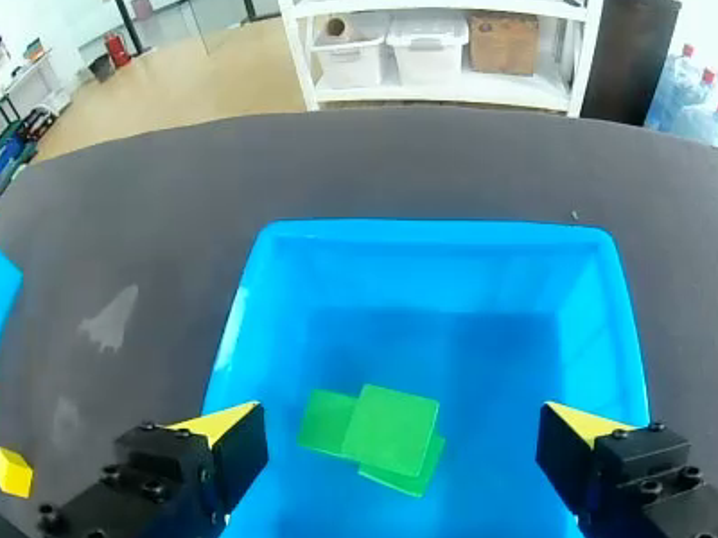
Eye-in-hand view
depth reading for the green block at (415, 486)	16.4 centimetres.
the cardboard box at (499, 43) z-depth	125.0 centimetres.
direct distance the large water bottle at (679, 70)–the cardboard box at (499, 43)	73.1 centimetres.
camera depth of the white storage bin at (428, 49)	119.7 centimetres.
